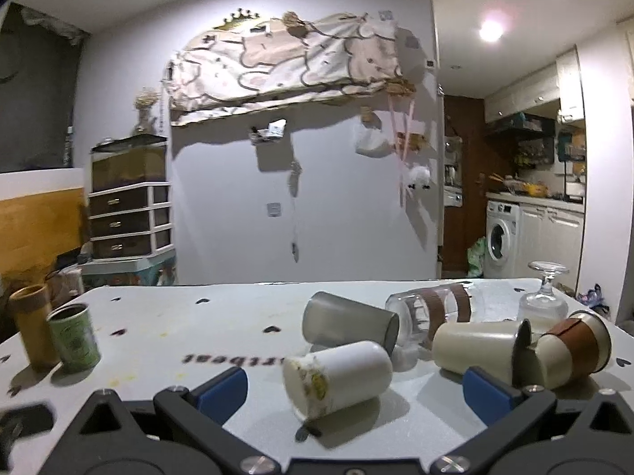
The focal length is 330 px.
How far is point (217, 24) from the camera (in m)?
1.010
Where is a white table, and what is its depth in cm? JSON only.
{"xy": [217, 326], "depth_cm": 51.4}
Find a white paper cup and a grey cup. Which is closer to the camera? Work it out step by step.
White paper cup: at (338, 382), depth ~ 29.0 cm
Grey cup: at (349, 323), depth ~ 41.2 cm
Comparison: 29.0 < 41.2
Answer: white paper cup
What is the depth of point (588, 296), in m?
1.613
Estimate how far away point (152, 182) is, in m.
1.051
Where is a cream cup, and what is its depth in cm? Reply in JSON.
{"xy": [481, 348], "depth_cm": 33.1}
